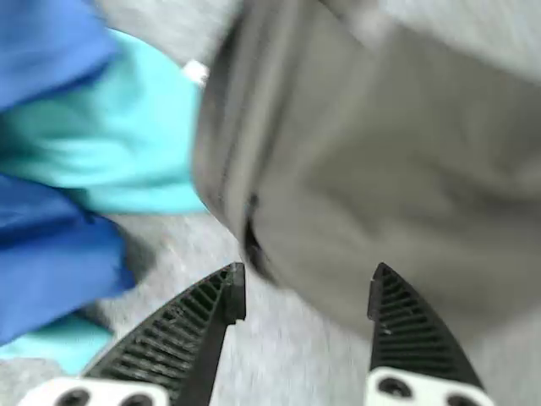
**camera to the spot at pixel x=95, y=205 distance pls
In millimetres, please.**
203mm from the camera.

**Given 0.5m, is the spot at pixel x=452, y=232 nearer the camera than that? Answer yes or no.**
yes

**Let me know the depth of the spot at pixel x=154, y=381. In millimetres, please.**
About 79mm.

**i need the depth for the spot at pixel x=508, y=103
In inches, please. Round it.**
Looks like 7in.

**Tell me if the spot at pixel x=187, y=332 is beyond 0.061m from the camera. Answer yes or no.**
yes

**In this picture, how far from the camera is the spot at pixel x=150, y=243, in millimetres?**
Around 219mm.

